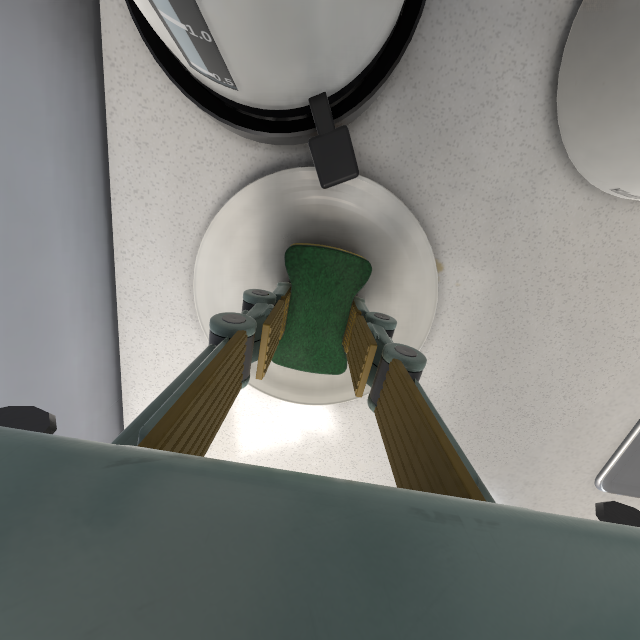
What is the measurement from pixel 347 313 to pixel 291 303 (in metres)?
0.042

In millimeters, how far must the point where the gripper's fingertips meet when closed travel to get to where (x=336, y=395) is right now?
92

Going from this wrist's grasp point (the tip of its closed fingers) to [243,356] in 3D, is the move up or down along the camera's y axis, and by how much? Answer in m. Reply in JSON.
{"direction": "down", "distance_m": 0.018}

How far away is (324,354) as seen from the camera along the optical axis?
212 mm

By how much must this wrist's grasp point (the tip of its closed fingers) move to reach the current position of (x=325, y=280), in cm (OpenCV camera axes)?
(0.6, -2.7, -0.8)

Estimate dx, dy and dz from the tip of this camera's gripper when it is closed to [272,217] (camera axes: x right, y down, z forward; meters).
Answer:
(-0.035, -0.078, 0.008)

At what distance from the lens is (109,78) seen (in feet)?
0.615

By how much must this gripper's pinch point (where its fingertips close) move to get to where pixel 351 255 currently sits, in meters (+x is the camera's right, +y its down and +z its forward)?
(0.024, -0.043, -0.013)

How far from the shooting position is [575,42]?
0.163 meters

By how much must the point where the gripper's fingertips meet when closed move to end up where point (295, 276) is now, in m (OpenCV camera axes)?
(-0.016, -0.029, -0.010)

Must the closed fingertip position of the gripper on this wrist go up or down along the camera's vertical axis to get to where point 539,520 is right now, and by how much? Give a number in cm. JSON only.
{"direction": "down", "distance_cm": 2.5}

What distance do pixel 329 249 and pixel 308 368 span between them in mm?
94

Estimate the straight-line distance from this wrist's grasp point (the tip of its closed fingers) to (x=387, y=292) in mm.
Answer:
70

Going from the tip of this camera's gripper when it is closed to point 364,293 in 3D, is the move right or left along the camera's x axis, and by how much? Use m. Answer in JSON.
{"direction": "right", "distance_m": 0.040}

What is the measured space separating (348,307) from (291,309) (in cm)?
4.2

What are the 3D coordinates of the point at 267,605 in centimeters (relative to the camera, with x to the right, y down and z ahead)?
(-0.4, 2.1, 2.0)

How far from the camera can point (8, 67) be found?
13.8cm

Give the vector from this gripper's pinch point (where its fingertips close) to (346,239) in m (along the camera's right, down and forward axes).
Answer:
(0.023, -0.063, 0.016)

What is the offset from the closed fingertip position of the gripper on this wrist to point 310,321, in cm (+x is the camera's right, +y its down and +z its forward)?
(-0.5, 0.2, 0.2)

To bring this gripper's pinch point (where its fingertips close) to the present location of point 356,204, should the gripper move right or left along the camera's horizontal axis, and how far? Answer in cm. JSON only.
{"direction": "right", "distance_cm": 2.9}
